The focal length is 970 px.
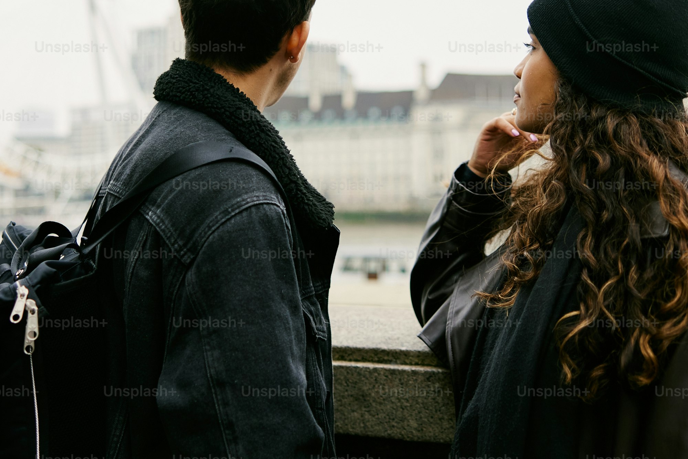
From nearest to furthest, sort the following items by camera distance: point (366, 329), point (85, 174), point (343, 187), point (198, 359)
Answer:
point (198, 359) → point (366, 329) → point (85, 174) → point (343, 187)

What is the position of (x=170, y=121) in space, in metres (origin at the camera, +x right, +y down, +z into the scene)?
(-0.26, -0.16, 1.44)

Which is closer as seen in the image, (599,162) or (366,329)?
(599,162)

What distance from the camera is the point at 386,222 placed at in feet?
211

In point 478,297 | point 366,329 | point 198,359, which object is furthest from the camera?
point 366,329

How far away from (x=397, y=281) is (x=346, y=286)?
6.57 m

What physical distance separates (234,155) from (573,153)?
511 millimetres

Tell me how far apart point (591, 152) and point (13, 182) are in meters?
25.5

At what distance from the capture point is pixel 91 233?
144 centimetres

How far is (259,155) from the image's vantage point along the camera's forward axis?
4.73 feet

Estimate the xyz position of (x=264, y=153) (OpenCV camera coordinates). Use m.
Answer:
(-0.12, -0.11, 1.44)

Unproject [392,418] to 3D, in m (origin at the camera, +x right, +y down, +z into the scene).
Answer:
(0.09, 0.36, 1.93)

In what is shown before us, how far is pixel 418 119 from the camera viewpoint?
77313 mm

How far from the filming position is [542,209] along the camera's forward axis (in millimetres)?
1488

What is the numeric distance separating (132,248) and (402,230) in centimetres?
5737

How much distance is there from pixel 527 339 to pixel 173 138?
0.58 meters

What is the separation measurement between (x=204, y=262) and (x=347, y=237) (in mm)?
57103

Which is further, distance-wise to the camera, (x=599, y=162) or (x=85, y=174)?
(x=85, y=174)

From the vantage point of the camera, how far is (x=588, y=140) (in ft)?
4.78

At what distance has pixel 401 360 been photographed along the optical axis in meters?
1.93

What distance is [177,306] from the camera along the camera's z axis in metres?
1.35

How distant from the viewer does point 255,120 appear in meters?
1.44

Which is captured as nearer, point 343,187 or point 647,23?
point 647,23
